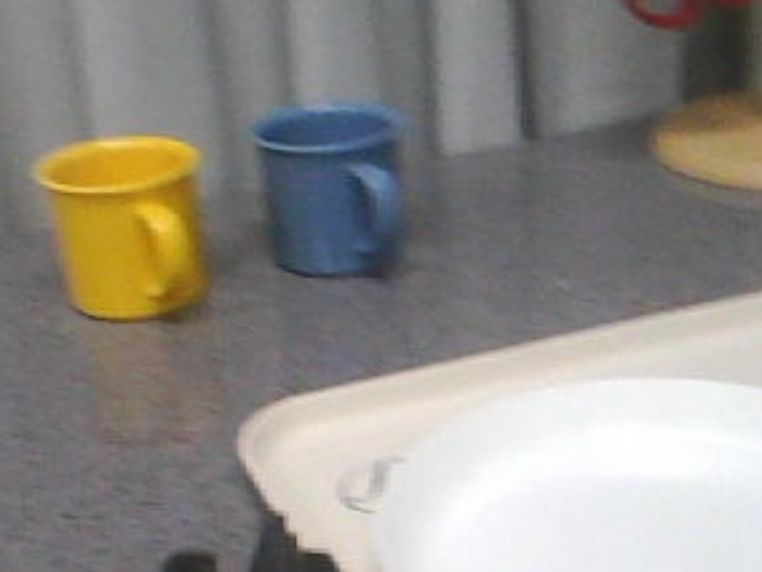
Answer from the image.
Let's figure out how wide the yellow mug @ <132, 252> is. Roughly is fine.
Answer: It measures about 7 cm.
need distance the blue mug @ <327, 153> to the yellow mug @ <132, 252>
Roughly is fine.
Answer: Just about 10 cm.
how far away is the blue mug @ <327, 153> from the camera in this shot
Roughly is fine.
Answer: Close to 61 cm.
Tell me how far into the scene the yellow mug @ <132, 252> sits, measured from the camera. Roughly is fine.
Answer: Roughly 60 cm from the viewpoint.
